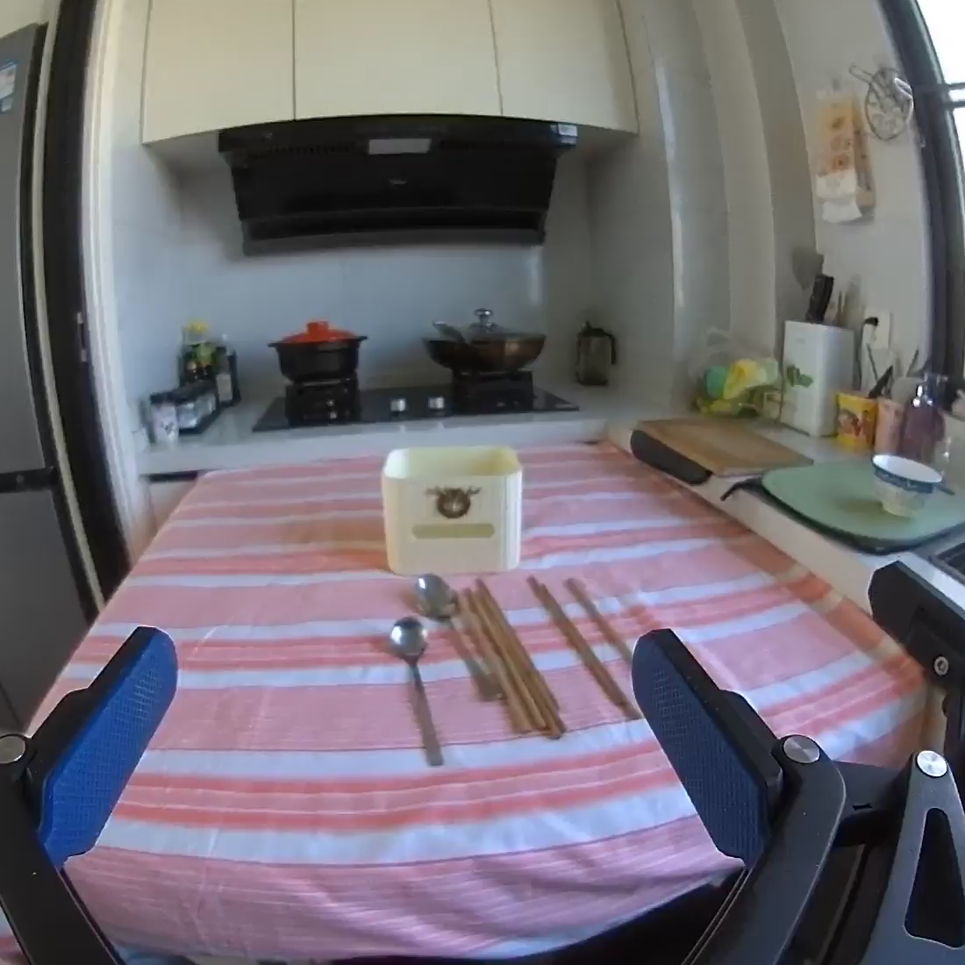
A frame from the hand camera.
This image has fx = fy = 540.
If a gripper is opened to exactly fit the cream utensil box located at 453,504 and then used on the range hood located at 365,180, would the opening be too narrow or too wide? Too narrow.
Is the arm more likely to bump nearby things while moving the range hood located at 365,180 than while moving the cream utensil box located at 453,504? Yes.
